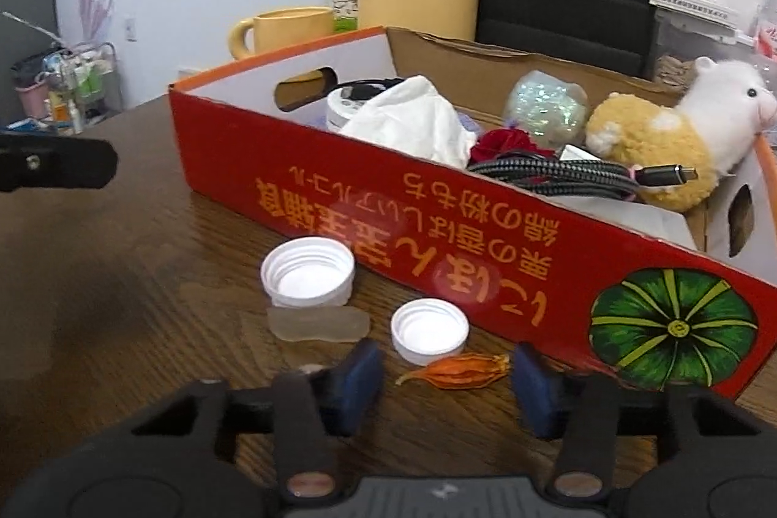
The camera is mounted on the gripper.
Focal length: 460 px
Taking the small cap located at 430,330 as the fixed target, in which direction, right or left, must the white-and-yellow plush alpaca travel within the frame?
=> left
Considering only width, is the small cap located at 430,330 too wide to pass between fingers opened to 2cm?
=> yes
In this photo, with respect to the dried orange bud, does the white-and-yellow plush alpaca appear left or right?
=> right
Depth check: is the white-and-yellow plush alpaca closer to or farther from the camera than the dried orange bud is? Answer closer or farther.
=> farther
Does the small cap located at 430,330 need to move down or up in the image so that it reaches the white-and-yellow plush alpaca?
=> up
